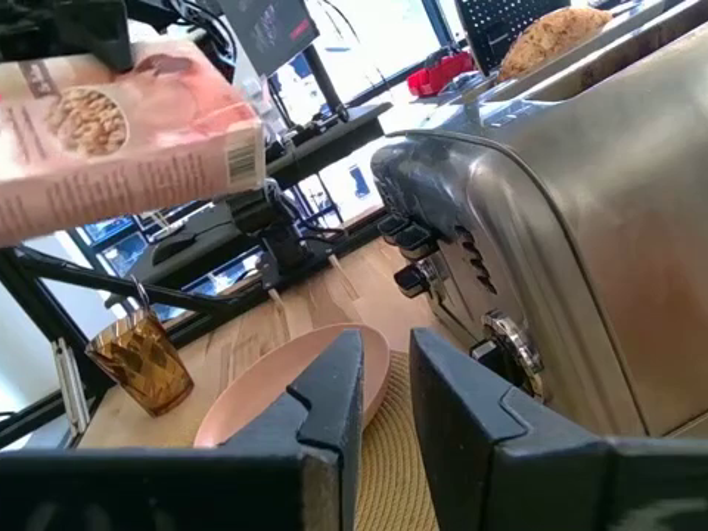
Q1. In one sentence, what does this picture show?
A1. It shows a tilted view past a gripper's dark jaws of a wooden tabletop with a metal toaster, a pink plate and an amber cup, with a pink package in the upper left.

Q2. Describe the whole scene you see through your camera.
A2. Your dark gripper jaws point toward a wooden surface with a pink plate on a woven mat and an amber patterned cup nearby. A shiny metal toaster stands on the right with a piece of bread sticking up from it, and a pink package is at the upper left. Black frames, cables and bright windows fill the background.

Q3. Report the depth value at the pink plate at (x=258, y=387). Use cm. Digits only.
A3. 46.9

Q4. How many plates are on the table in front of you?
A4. One plate.

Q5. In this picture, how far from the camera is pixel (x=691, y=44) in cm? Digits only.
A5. 21.5

